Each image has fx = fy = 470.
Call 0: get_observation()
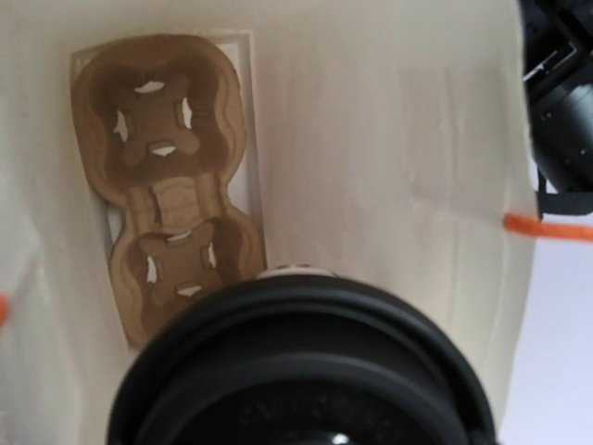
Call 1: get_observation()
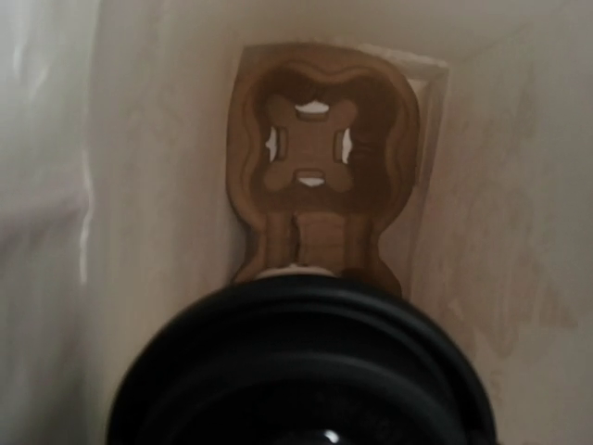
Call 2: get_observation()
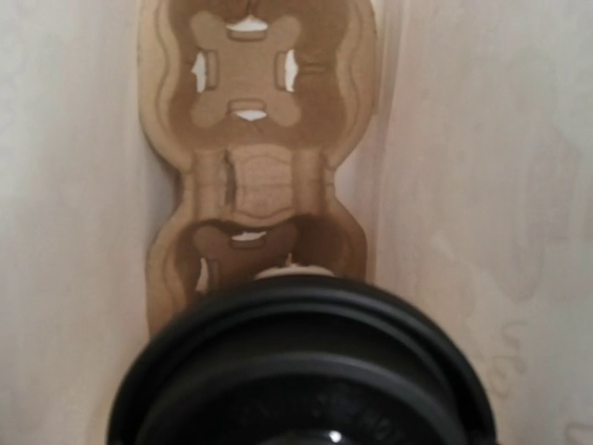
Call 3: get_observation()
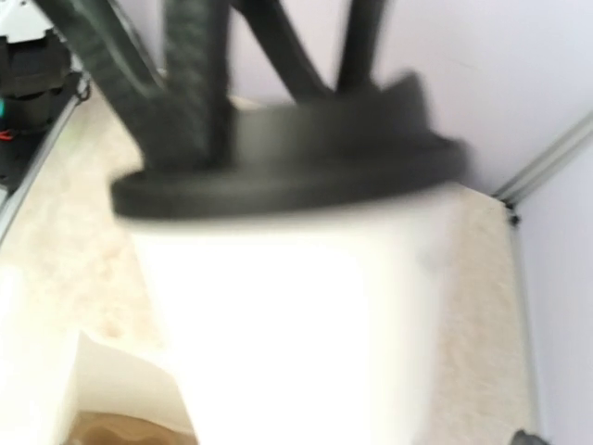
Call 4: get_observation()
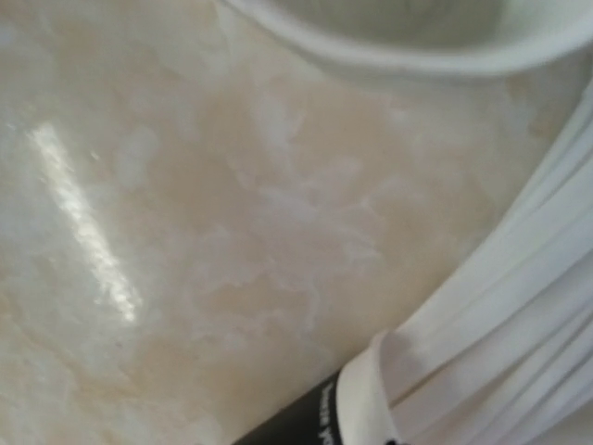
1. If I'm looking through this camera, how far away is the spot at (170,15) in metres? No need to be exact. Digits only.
0.17
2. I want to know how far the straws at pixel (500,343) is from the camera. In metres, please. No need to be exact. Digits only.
0.17
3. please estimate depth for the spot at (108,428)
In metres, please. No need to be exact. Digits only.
0.21
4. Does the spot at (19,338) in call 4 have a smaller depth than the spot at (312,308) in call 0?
no
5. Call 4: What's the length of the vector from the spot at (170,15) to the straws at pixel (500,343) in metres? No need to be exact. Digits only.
0.18
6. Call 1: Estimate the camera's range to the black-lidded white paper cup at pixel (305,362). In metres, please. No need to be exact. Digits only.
0.08
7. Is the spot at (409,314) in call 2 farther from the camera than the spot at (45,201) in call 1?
no
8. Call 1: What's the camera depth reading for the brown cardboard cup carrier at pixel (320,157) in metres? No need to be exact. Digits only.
0.29
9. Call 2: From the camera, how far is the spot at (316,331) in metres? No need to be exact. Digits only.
0.09
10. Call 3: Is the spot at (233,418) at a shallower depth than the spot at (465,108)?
yes
